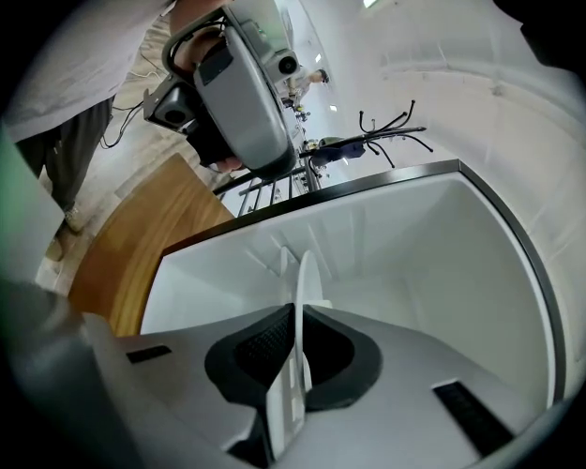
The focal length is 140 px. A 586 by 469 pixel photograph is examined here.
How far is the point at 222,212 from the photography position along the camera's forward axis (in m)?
0.411

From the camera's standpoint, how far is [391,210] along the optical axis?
125 mm

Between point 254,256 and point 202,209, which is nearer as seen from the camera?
point 254,256

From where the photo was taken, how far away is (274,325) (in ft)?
0.235

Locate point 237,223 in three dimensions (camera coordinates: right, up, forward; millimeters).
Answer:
(-58, 11, 142)

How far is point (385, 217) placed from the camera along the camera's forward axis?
0.131 m

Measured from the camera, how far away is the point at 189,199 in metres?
0.302

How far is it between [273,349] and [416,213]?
19.4cm

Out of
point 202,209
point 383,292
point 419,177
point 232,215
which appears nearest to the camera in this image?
point 419,177

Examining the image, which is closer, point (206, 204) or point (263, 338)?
point (263, 338)

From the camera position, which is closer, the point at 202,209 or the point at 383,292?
the point at 383,292

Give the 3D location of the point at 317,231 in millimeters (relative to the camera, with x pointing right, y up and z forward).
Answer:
(25, 3, 144)

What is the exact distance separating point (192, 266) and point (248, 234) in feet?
0.388

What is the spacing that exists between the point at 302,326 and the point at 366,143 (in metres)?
0.793

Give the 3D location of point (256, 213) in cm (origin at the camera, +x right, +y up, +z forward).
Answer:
(-3.7, 2.1, 14.1)

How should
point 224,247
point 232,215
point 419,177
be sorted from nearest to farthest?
point 419,177
point 224,247
point 232,215

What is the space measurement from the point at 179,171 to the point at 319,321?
417 mm

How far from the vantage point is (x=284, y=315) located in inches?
3.28

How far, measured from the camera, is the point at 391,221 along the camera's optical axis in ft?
0.458

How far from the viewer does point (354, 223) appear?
0.459 feet

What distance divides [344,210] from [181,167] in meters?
0.398

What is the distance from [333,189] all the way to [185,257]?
0.659 ft

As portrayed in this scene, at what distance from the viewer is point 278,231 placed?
142mm
